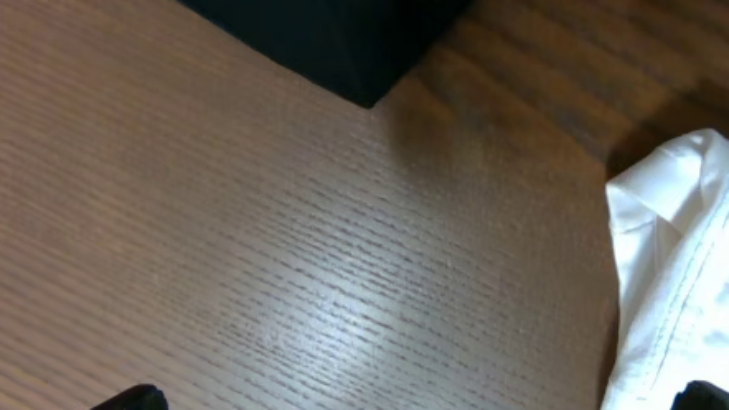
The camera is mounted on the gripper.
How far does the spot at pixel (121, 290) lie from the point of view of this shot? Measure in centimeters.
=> It's about 22.0 cm away.
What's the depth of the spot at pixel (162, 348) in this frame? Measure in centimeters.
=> I'd estimate 22.1 cm.
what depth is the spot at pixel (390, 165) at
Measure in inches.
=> I'd say 7.5 in.
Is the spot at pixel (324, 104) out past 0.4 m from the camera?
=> no
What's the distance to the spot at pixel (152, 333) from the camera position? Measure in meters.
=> Estimated at 0.221 m.
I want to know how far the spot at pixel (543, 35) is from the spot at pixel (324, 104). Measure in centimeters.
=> I get 7.8 cm.
